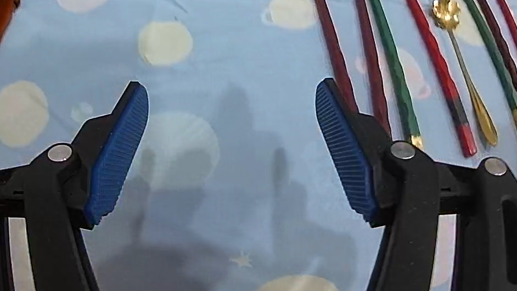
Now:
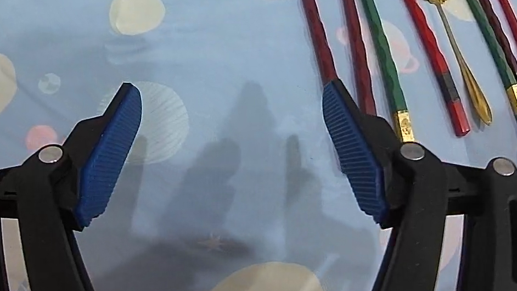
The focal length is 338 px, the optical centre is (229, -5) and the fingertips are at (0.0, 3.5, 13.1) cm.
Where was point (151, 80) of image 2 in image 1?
[180, 110]
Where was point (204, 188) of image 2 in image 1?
[225, 206]
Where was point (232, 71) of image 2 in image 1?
[258, 102]
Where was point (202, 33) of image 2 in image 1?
[229, 64]
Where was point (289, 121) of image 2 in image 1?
[311, 148]
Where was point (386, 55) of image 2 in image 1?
[401, 82]
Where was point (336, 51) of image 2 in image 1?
[355, 80]
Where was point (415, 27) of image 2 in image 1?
[428, 55]
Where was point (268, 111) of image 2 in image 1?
[292, 141]
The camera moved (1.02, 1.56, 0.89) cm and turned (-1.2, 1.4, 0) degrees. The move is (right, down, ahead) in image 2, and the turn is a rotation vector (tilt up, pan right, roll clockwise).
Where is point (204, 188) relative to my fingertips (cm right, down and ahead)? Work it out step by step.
Same point in image 1: (225, 206)
Lens distortion: too large to triangulate
Depth by eye ≈ 13.7 cm
Right of the camera ≈ -1.1 cm
Down from the camera ≈ 8.8 cm
Offset = (right, down, depth) − fingertips = (-1.1, 8.8, 13.7) − (0.0, 3.5, 13.1) = (-1.1, 5.3, 0.6) cm
Between the fingers? no
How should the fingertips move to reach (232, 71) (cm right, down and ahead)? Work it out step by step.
Same point in image 1: (258, 102)
Lens distortion: too large to triangulate
Depth by eye ≈ 17.7 cm
Right of the camera = (x − centre x) × depth ÷ focal length = (232 − 229) × 17.7 ÷ 338 = 0.2 cm
Down from the camera = (y − centre y) × depth ÷ focal length = (71 − (-5)) × 17.7 ÷ 338 = 4.0 cm
Offset = (right, down, depth) − fingertips = (0.2, 4.0, 17.7) − (0.0, 3.5, 13.1) = (0.2, 0.5, 4.6) cm
Between the fingers? no
